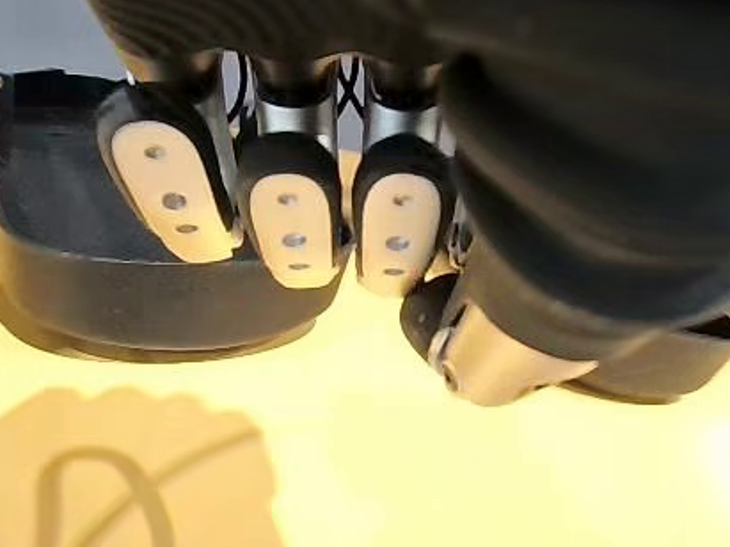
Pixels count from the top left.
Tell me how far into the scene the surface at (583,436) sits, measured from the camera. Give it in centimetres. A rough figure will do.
The camera is 26 cm from the surface at (583,436).
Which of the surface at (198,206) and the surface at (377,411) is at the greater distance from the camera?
That's the surface at (377,411).
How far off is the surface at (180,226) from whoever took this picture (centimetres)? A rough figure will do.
Its depth is about 11 cm.
